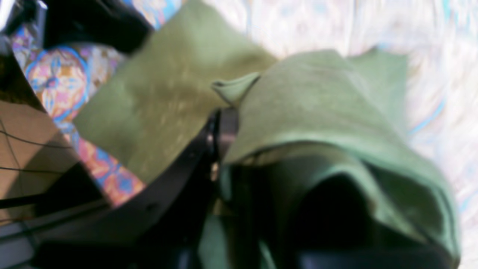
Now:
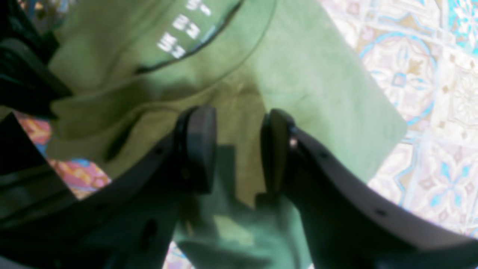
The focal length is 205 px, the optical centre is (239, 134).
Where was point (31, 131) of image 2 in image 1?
[91, 168]
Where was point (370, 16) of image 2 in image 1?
[348, 33]
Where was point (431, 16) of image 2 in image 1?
[412, 19]
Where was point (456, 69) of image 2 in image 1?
[456, 60]
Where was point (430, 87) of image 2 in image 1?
[429, 83]
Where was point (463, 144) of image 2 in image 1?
out of view
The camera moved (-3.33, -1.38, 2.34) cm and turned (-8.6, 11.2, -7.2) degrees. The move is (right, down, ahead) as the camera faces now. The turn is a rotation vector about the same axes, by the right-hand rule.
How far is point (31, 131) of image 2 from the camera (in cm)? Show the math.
Same point in image 1: (91, 168)
Lens distortion: small
With the camera's turn undone = (91, 168) rotated by (8.6, -11.2, 7.2) degrees = (19, 115)
Shift in y = 115 - 131 = -16 px
Pixels from centre = 115 - 134 = -19 px
Depth = (focal length * move down - pixels from centre * move ahead) / shift = (205 * (-1.38) - (-19) * 2.34) / (-16) = (-282.9 - (-44.46)) / (-16) = -238.44 / (-16) = 14.9 cm
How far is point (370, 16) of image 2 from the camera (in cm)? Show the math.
Same point in image 1: (348, 33)
Lens distortion: small
With the camera's turn undone = (348, 33) rotated by (8.6, -11.2, 7.2) degrees = (321, 15)
Shift in x = 321 - 370 = -49 px
Pixels from centre = 321 - 239 = 82 px
Depth = (focal length * move right - pixels from centre * move ahead) / shift = (205 * (-3.33) - 82 * 2.34) / (-49) = (-682.65 - 191.88) / (-49) = -874.53 / (-49) = 17.8 cm
